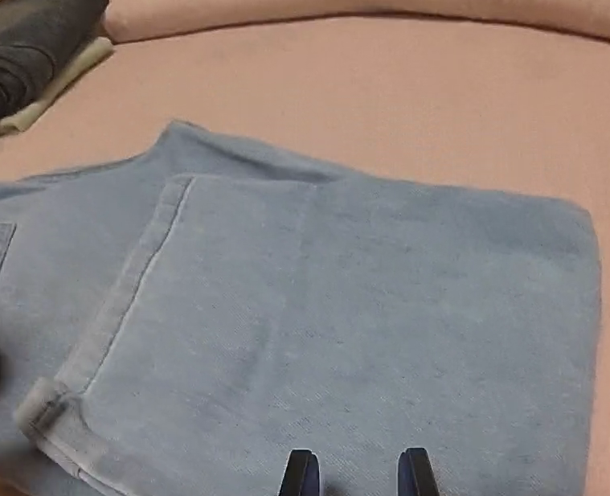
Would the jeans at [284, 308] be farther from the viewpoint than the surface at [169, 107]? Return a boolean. False
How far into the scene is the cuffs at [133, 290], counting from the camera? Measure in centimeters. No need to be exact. Roughly 22 cm.
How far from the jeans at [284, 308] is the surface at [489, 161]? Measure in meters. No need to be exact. Close to 0.14 m.
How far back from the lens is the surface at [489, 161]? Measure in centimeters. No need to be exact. It's 26 cm away.
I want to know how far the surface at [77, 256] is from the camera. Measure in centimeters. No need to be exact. About 25 cm from the camera.
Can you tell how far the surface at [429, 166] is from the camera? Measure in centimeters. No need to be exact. Close to 26 cm.
